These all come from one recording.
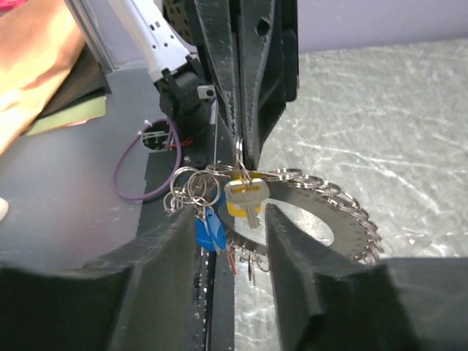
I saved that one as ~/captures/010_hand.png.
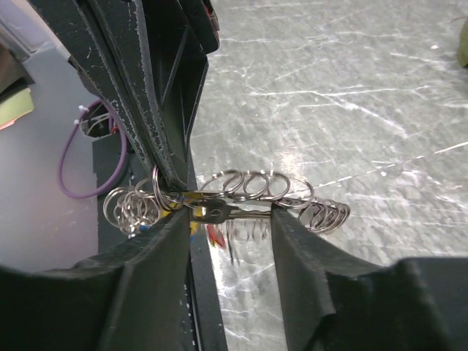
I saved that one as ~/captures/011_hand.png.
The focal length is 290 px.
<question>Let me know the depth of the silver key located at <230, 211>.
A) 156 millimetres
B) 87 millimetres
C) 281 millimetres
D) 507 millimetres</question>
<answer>A</answer>
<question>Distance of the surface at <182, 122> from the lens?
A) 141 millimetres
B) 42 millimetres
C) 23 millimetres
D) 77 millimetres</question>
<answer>A</answer>
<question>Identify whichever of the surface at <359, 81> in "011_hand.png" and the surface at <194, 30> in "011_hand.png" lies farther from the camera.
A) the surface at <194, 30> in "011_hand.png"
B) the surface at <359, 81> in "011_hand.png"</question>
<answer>B</answer>
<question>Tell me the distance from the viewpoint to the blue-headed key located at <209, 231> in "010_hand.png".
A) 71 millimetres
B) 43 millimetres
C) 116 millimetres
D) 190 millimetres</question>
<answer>D</answer>
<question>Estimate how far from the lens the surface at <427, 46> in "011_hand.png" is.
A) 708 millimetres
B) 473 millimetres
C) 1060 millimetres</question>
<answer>B</answer>
